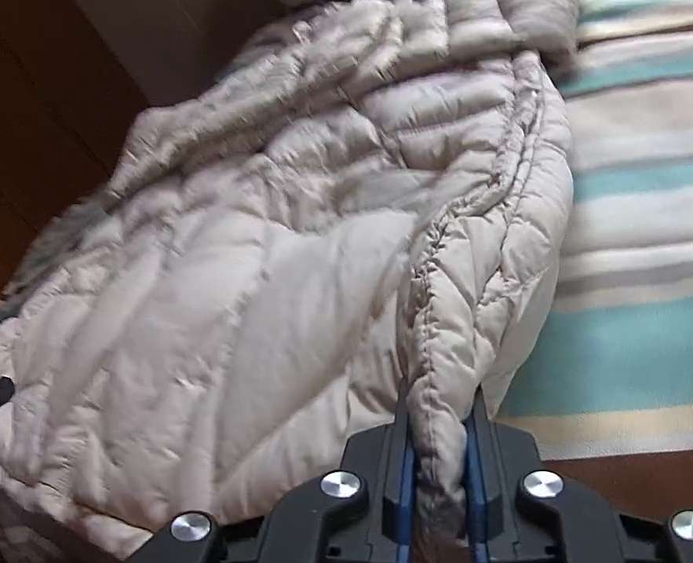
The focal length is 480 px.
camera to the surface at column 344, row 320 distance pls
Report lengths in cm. about 17 cm
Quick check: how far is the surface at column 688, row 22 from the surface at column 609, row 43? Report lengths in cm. about 7 cm
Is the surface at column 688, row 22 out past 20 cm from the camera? yes
